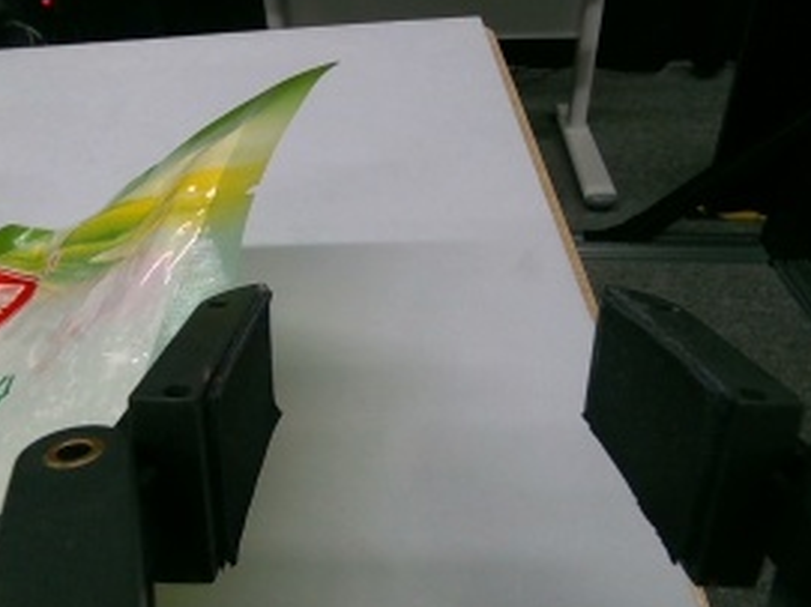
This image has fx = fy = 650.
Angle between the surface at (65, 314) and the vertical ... 58°
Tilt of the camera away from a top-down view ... 50°
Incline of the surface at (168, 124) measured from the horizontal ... 0°
